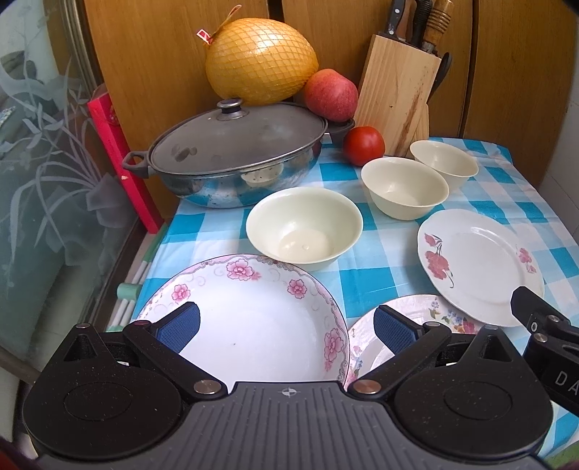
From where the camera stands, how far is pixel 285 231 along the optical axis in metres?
0.309

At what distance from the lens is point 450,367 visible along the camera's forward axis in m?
0.060

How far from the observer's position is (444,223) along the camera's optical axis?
0.953ft

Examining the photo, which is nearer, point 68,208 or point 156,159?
point 156,159

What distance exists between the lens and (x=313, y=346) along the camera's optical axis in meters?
0.208

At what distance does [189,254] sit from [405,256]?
25.1 cm

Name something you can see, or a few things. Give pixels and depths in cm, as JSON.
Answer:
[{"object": "red-flowered plate", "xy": [481, 266], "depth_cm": 25.1}, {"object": "wooden knife block", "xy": [396, 94], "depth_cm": 36.0}, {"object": "apple", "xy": [329, 94], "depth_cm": 32.9}, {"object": "lidded steel pot", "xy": [232, 159], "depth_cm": 28.8}, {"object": "cream bowl", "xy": [304, 226], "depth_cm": 31.4}, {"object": "netted pomelo", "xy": [259, 60], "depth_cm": 28.8}]

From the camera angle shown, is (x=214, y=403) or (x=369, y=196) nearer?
(x=214, y=403)

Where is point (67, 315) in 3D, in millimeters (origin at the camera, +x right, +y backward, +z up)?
(-566, -501, -180)

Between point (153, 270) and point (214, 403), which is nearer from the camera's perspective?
point (214, 403)

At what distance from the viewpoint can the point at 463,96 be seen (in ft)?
1.368

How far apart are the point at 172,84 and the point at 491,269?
1.987 feet

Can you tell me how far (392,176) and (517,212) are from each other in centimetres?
23.2

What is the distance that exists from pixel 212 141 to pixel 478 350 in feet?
1.086

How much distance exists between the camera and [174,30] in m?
0.346

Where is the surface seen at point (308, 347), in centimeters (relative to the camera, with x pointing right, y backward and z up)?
(1.6, -21.0, -8.4)

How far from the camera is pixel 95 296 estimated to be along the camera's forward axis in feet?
1.958

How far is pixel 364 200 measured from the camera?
356mm
